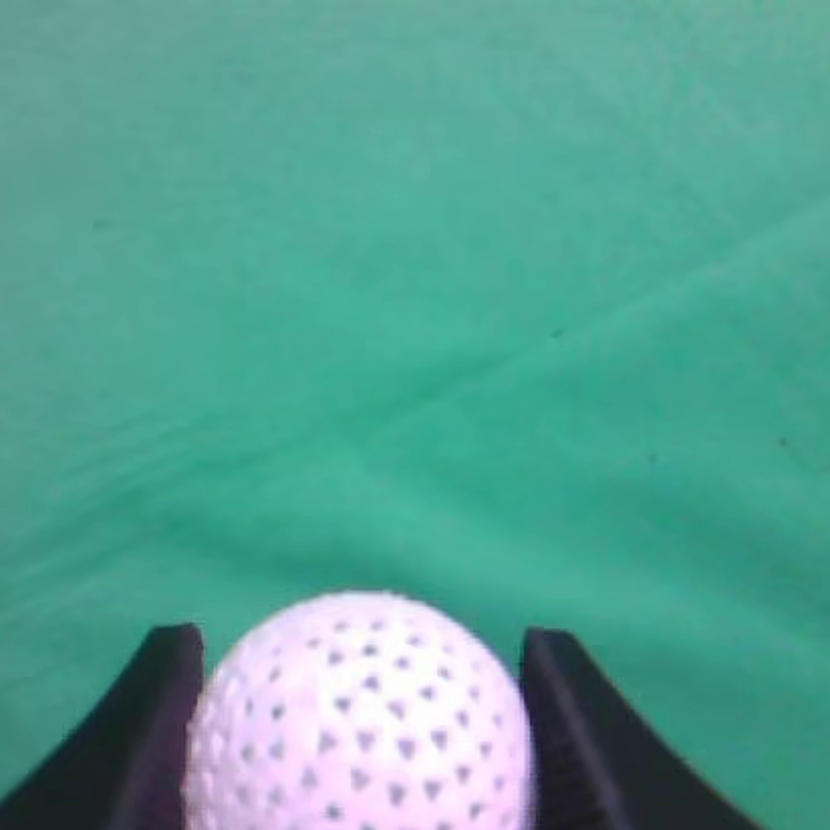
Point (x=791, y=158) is 0.0 centimetres above the table.
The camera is 21.9 centimetres above the table.
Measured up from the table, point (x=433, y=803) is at 12.6 centimetres.
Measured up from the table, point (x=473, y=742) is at 12.2 centimetres.
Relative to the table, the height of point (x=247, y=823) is 12.8 centimetres.
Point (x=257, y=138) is 0.0 centimetres above the table.
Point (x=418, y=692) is 12.1 centimetres above the table.
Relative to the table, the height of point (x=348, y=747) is 12.6 centimetres.
